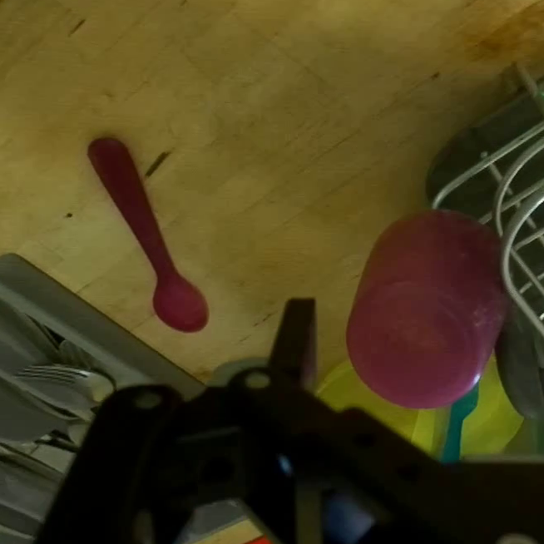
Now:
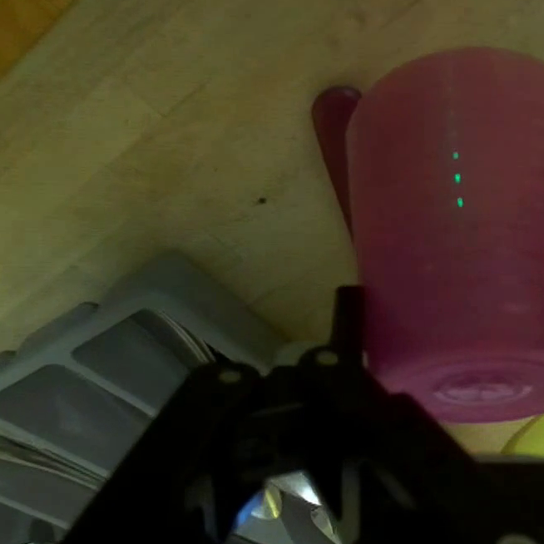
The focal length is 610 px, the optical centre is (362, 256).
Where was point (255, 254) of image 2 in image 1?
[73, 254]
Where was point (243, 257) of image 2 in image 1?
[64, 256]
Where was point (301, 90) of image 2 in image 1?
[80, 140]
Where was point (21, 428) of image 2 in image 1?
out of view
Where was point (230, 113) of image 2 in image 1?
[34, 156]
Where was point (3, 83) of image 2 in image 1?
out of view
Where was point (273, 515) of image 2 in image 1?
hidden
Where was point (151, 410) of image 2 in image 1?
out of view
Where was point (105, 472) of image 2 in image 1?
out of view
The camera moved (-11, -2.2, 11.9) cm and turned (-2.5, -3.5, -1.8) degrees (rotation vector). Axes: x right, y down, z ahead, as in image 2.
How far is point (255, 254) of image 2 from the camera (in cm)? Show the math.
Match in image 1: (73, 254)
Lens distortion: small
Without the rotation = (73, 254) rotated by (2.5, 3.5, 1.8) degrees = (118, 219)
Shift in x = 118 − 255 = -137 px
Pixels from centre = 118 − 362 = -244 px
Depth = (focal length × move right − pixels from centre × move ahead) / shift = (610 × (-11) − (-244) × 11.9) / (-137) = (-6710 − (-2903.6)) / (-137) = -3806.4 / (-137) = 27.8 cm
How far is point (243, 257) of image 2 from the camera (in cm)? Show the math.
Match in image 1: (64, 256)
Lens distortion: small
Without the rotation = (64, 256) rotated by (2.5, 3.5, 1.8) degrees = (109, 221)
Shift in x = 109 − 243 = -134 px
Pixels from centre = 109 − 362 = -253 px
Depth = (focal length × move right − pixels from centre × move ahead) / shift = (610 × (-11) − (-253) × 11.9) / (-134) = (-6710 − (-3010.7)) / (-134) = -3699.3 / (-134) = 27.6 cm
